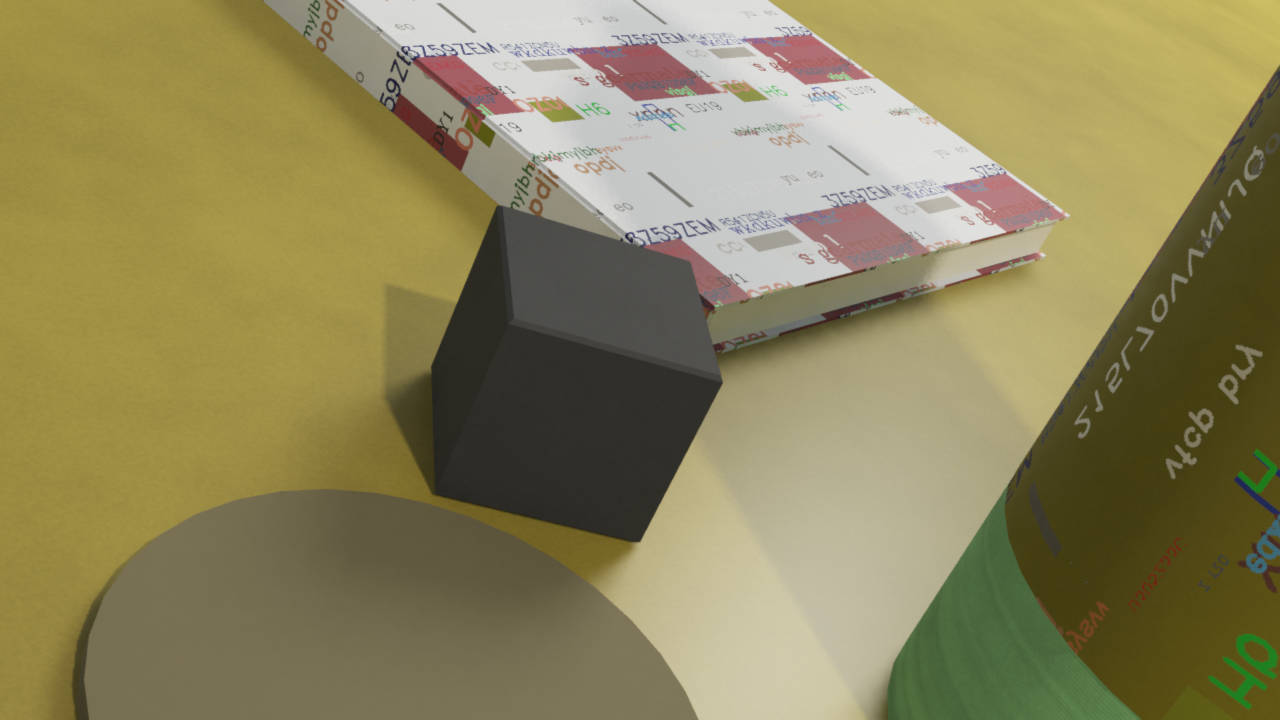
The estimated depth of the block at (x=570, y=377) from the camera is 26.6 centimetres.
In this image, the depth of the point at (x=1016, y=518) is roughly 25.6 centimetres.
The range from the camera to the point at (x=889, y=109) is 47.1 centimetres.
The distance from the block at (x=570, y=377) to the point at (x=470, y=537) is 2.9 centimetres.
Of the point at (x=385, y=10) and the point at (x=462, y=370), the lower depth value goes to the point at (x=462, y=370).
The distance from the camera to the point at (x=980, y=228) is 42.6 centimetres.
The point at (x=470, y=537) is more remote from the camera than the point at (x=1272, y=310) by 5.1 centimetres.
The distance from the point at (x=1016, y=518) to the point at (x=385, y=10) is 20.5 centimetres.
